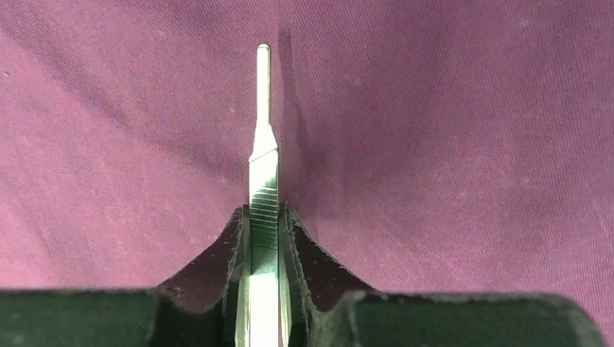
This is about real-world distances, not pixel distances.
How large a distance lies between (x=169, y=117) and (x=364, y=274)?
3.74 inches

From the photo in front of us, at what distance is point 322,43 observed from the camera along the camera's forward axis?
0.384ft

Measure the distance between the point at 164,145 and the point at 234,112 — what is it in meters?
0.031

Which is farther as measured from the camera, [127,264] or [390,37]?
[127,264]

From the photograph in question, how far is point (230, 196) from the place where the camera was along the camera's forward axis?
15.2 centimetres

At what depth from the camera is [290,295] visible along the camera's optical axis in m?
0.076

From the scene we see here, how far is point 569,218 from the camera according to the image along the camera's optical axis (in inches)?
5.47

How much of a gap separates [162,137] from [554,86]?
0.121 meters

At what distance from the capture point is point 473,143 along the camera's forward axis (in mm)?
129

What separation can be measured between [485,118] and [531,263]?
0.061m

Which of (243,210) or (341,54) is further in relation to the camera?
(243,210)

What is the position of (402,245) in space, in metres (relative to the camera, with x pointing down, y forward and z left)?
(0.026, 0.153, -0.034)

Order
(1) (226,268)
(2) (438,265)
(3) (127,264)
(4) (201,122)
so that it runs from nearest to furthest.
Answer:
(1) (226,268), (4) (201,122), (2) (438,265), (3) (127,264)

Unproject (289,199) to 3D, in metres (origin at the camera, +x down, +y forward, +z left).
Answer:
(0.009, 0.149, 0.006)

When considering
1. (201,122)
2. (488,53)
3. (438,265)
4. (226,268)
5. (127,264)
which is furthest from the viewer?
(127,264)

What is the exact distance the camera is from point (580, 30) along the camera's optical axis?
0.108 m

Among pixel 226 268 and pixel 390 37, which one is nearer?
pixel 226 268

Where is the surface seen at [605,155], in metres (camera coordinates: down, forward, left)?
(-0.005, 0.126, -0.086)

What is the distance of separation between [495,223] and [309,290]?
0.302 feet

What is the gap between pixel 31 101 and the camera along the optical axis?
13.9 cm

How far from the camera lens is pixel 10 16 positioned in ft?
0.402

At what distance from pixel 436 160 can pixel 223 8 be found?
3.13 inches

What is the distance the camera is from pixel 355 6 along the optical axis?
0.111 m
